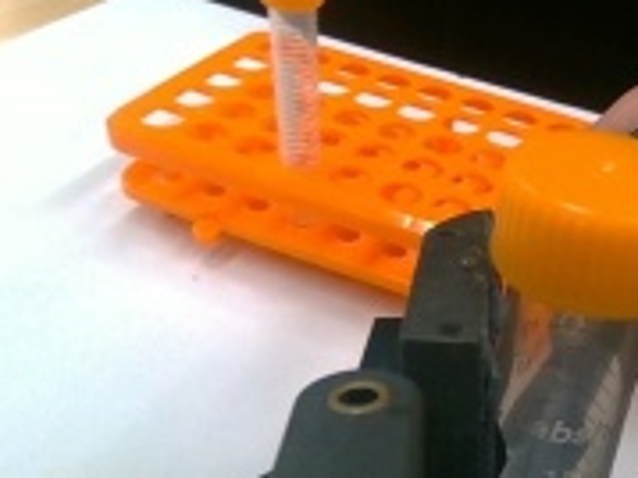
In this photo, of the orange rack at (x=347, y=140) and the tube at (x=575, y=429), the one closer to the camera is the tube.
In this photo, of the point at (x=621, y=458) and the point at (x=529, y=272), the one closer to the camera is the point at (x=529, y=272).
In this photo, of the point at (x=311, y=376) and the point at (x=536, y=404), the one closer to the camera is the point at (x=536, y=404).
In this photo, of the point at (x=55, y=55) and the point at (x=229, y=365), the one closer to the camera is the point at (x=229, y=365).
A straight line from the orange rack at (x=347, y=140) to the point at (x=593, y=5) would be 0.75 m long.
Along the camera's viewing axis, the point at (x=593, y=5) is 0.96 m out.
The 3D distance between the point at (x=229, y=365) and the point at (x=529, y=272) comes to 0.24 m.
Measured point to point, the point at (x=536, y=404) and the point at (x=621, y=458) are 0.21 m apart.
